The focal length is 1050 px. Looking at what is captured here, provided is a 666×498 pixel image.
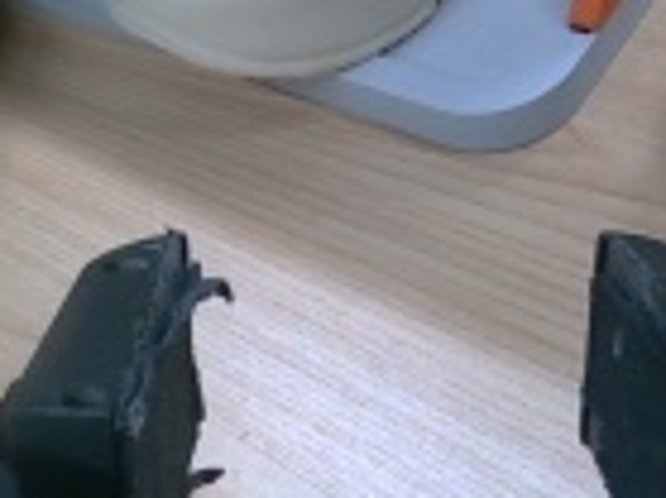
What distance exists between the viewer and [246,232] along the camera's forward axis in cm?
23.5

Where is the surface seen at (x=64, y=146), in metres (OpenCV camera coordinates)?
(-0.069, -0.026, 0.267)

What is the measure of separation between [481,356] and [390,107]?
0.06 meters

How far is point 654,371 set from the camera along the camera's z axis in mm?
87

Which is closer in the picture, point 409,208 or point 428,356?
point 428,356

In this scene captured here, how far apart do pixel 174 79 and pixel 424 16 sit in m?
0.07

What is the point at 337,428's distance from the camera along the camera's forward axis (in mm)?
200

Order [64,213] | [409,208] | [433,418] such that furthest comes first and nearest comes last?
[64,213]
[409,208]
[433,418]

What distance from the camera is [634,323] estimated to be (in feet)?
0.30

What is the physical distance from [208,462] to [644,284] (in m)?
0.13

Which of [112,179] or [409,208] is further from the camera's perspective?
[112,179]

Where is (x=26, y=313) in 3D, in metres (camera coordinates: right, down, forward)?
(-0.070, 0.015, 0.237)

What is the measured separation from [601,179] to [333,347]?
6.6 centimetres

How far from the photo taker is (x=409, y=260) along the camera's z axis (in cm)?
21.9

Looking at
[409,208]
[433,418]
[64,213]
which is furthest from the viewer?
[64,213]

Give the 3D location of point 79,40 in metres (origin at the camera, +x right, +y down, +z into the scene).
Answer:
(-0.071, -0.058, 0.292)

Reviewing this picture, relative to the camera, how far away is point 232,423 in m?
0.21

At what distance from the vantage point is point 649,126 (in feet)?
0.73

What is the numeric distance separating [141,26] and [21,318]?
2.83 inches

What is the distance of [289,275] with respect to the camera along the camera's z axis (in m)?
0.22

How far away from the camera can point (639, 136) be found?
0.22 m

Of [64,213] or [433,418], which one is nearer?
[433,418]

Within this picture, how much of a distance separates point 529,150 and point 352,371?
0.207 feet
